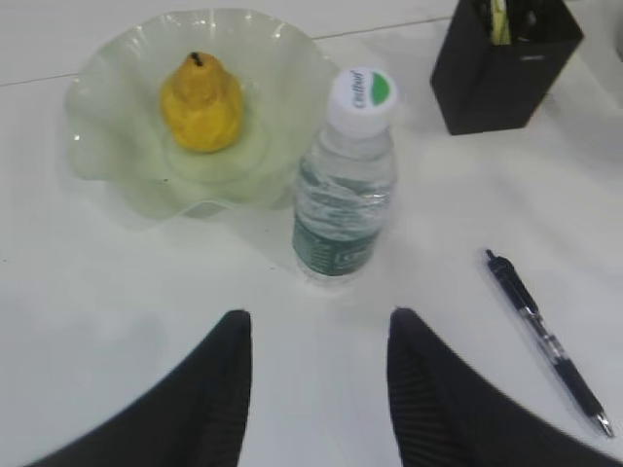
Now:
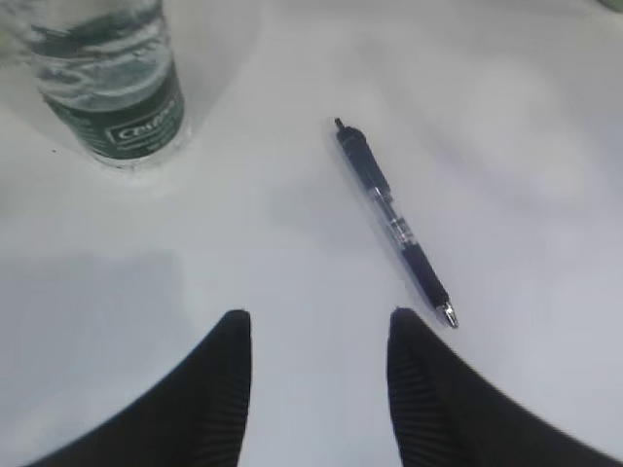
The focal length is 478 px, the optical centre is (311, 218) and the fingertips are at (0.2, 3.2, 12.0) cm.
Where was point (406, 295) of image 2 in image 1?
[560, 406]
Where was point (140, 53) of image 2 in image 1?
[367, 211]
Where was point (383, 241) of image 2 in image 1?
[536, 356]
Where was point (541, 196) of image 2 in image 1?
out of view
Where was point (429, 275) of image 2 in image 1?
[582, 388]
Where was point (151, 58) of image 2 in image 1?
[372, 216]
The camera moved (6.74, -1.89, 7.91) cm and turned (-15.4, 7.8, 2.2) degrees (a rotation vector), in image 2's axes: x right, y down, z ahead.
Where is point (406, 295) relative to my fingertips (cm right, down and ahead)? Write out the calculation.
In image 1: (560, 406)
Lens distortion: small
Corrected for the turn = (560, 406) rotated by (15.4, -7.8, -2.2) degrees = (474, 255)
Disparity in x = 474 - 406 = 68 px
Pixels from centre = 474 - 311 = 163 px
Depth = (focal length · move right - pixels from centre · move ahead) / disparity = (478 · 6.74 - 163 · 7.91) / 68 = (3221.72 - 1289.33) / 68 = 1932.39 / 68 = 28.4 cm
Right of the camera = (x - centre x) · depth / focal length = (406 - 311) · 28.4 / 478 = 5.6 cm
Down from the camera = (y - centre y) · depth / focal length = (295 - 218) · 28.4 / 478 = 4.6 cm
Offset = (right, down, depth) - fingertips = (5.6, 4.6, 28.4) - (0.2, 3.2, 12.0) = (5.4, 1.4, 16.4) cm
If I closed now, would that point be between the fingertips? no
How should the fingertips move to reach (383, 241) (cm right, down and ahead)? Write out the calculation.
In image 1: (536, 356)
Lens distortion: small
Corrected for the turn = (536, 356) rotated by (15.4, -7.8, -2.2) degrees = (456, 214)
Disparity in x = 456 - 383 = 73 px
Pixels from centre = 456 - 311 = 145 px
Depth = (focal length · move right - pixels from centre · move ahead) / disparity = (478 · 6.74 - 145 · 7.91) / 73 = (3221.72 - 1146.95) / 73 = 2074.77 / 73 = 28.4 cm
Right of the camera = (x - centre x) · depth / focal length = (383 - 311) · 28.4 / 478 = 4.3 cm
Down from the camera = (y - centre y) · depth / focal length = (241 - 218) · 28.4 / 478 = 1.4 cm
Offset = (right, down, depth) - fingertips = (4.3, 1.4, 28.4) - (0.2, 3.2, 12.0) = (4.1, -1.8, 16.4) cm
If I closed now, would that point be between the fingertips? no
